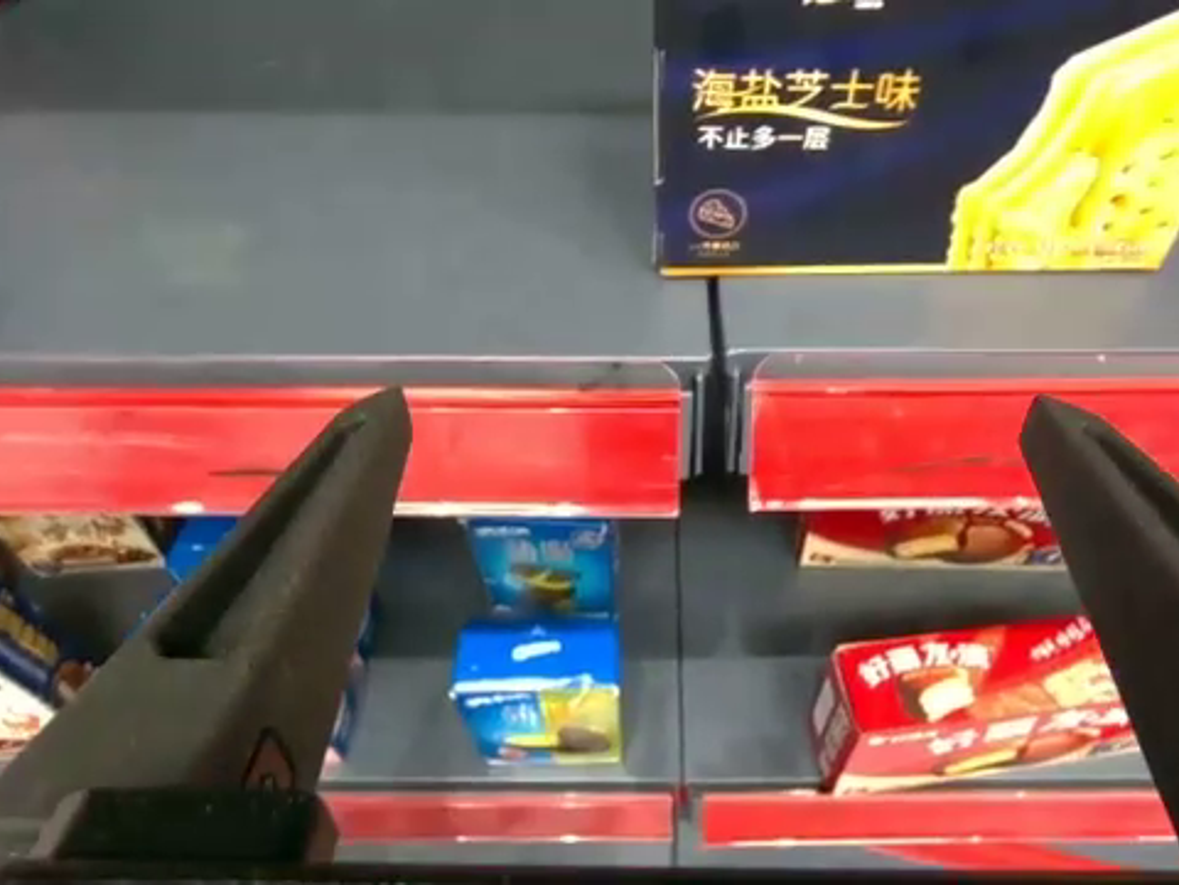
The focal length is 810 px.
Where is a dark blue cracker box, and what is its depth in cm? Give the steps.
Location: (534, 684)
Edge pixels: (450, 692), (620, 692)
Size in the image = 620 − 450 = 170 px
Physical size ≈ 9.8 cm
Depth = focal length × physical size ÷ size in the image = 810 × 9.8 ÷ 170 = 46.7 cm
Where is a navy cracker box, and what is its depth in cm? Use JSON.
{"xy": [900, 133], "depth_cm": 21.6}
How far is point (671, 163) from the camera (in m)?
0.220
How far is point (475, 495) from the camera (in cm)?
24.1
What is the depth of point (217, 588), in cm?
8.3
